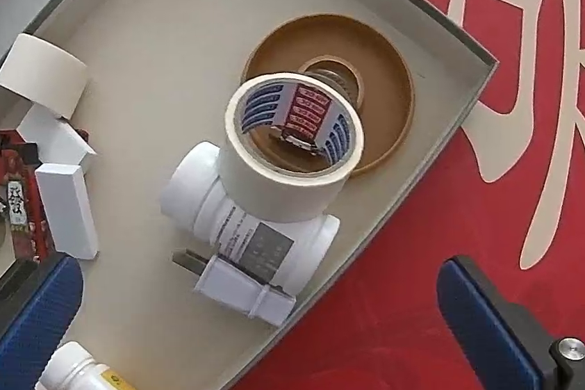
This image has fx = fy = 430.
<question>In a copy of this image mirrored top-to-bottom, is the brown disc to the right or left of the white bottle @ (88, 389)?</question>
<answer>right</answer>
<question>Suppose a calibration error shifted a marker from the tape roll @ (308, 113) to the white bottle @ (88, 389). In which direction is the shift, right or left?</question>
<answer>left</answer>
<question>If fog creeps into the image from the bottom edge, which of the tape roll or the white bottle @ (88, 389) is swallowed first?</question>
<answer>the white bottle</answer>
